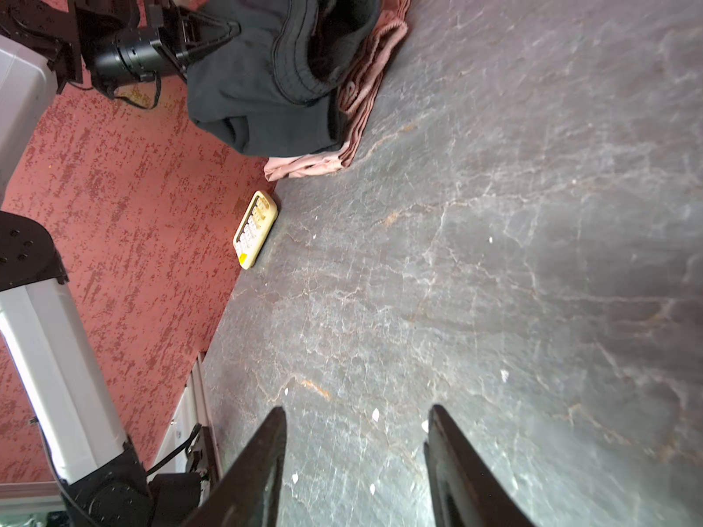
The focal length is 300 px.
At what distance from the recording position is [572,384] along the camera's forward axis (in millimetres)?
143

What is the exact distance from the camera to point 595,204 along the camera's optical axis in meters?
0.158

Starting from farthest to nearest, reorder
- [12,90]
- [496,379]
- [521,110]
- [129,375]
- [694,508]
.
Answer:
[129,375] > [12,90] > [521,110] > [496,379] > [694,508]

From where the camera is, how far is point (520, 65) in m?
0.224

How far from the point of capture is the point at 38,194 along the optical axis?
477mm

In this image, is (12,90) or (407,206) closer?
(407,206)

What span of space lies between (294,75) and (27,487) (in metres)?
0.840

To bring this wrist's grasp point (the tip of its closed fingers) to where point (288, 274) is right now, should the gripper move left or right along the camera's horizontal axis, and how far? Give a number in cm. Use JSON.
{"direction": "left", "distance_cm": 9.1}

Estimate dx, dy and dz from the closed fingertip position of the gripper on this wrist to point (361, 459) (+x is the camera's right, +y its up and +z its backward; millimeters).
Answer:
(8, -91, -133)

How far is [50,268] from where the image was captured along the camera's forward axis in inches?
11.97

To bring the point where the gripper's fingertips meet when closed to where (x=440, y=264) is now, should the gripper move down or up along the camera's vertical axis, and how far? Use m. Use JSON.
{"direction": "up", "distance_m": 0.047}

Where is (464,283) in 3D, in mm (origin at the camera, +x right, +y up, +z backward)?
(78, -12, -205)

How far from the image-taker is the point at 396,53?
38.7 centimetres

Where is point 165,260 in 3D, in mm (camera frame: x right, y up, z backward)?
(-370, 7, -590)

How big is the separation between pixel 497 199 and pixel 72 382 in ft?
1.399

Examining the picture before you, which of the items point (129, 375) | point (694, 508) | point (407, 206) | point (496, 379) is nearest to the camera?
point (694, 508)

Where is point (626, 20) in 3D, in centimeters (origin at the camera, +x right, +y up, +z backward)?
(16.5, 13.6, -17.3)

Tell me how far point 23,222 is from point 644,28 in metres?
0.521

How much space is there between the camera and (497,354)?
0.572ft

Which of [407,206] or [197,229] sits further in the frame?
[197,229]

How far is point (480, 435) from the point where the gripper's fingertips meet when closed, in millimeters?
112

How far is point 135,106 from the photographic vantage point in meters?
0.504

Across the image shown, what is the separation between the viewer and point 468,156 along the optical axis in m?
0.237

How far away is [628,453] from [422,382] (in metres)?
0.106

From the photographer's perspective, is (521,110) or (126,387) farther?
(126,387)

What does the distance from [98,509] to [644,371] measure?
0.441 metres

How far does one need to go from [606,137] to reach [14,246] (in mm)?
489
